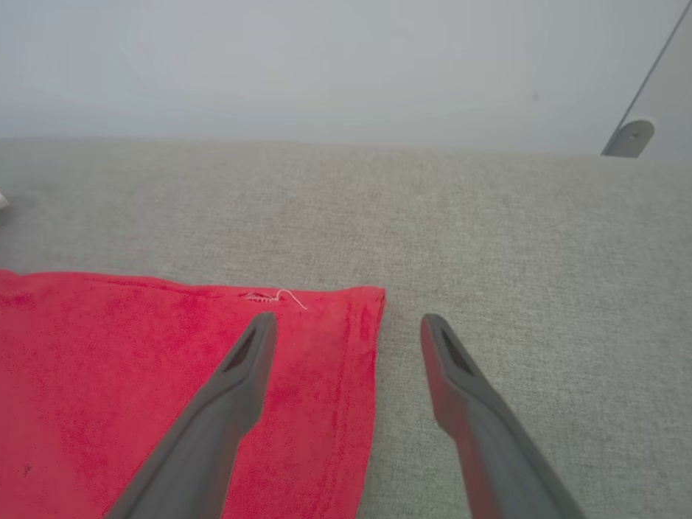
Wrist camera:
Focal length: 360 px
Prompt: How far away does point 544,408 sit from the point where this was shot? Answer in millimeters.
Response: 171 mm

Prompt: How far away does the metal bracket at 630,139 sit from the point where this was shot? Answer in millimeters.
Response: 464 mm

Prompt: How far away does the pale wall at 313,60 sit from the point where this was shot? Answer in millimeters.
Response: 400 mm

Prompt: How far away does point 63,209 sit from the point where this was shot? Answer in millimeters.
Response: 275 mm

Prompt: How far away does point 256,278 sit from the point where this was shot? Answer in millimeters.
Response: 220 mm

